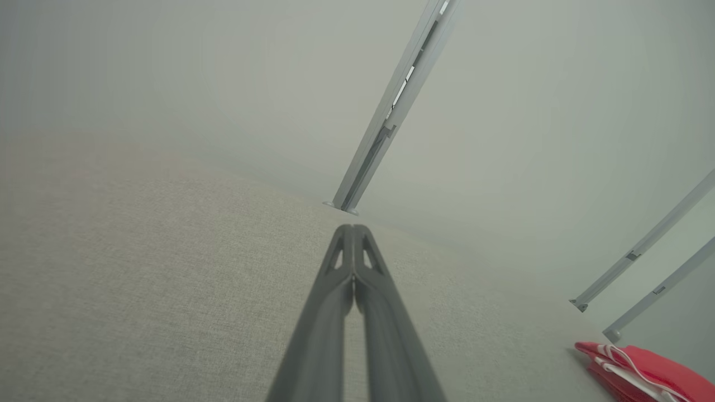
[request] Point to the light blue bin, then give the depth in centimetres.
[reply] not in the image
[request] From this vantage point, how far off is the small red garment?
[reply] 35.1 centimeters
